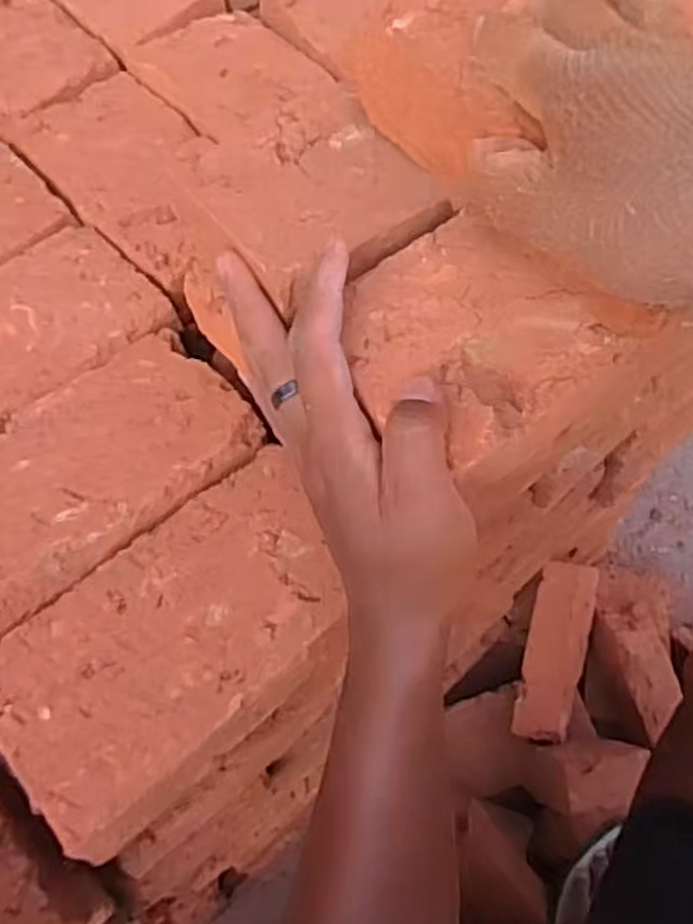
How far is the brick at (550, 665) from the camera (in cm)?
94.2
